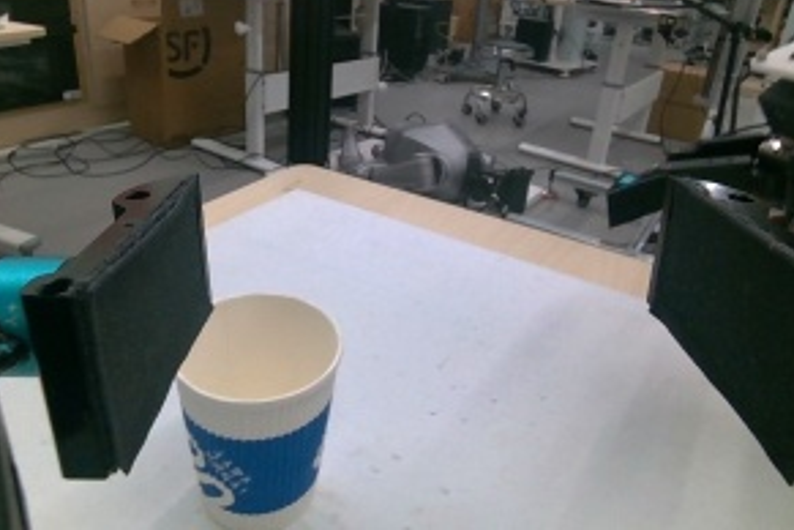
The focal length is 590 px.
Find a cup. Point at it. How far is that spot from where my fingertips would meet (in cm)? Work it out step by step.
Where the fingertips would meet: at (427, 240), depth ≈ 11.4 cm
Cup: at (257, 372), depth ≈ 30.6 cm
Forward = object depth − fingertip depth = 30.6 − 11.4 = 19.2 cm
Right of the fingertips ≈ -7.1 cm
Down from the fingertips ≈ 8.1 cm
Straight-line distance = √(forward² + right² + down²) = √(19.2² + (-7.1)² + 8.1²) = 22.0 cm
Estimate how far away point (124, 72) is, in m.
2.799
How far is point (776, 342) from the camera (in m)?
0.073
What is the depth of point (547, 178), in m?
2.491
